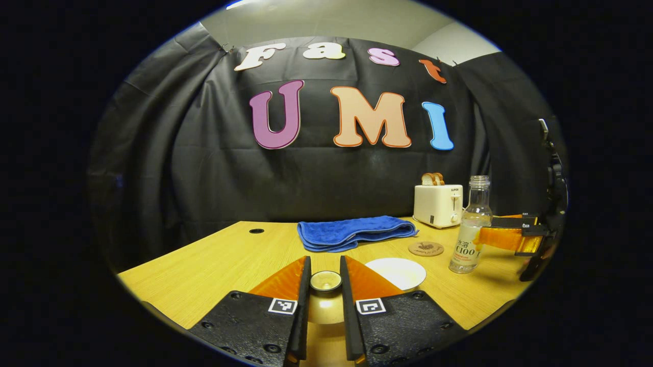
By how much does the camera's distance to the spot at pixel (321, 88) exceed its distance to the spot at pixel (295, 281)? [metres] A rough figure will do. 0.53 metres
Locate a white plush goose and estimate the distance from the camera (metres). not in frame
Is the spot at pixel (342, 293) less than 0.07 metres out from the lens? nope
